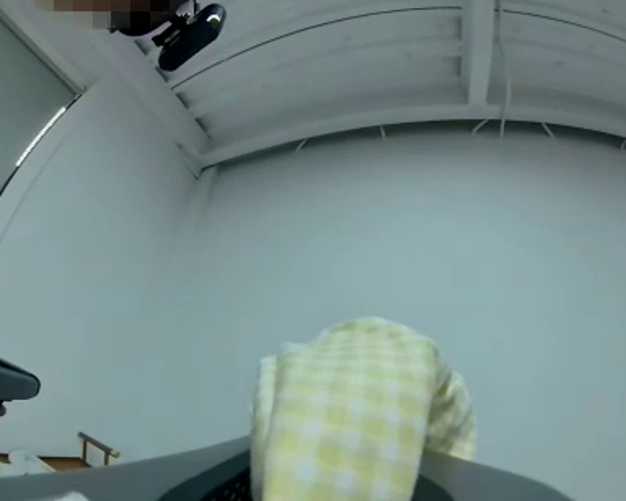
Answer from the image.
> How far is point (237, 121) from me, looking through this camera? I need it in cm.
177.2cm from the camera.
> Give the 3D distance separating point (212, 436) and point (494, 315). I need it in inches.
I get 50.9in.
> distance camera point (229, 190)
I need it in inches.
Somewhere near 69.6in.
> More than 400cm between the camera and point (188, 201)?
nope
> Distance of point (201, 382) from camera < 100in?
yep
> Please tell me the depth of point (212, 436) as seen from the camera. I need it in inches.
33.4in.
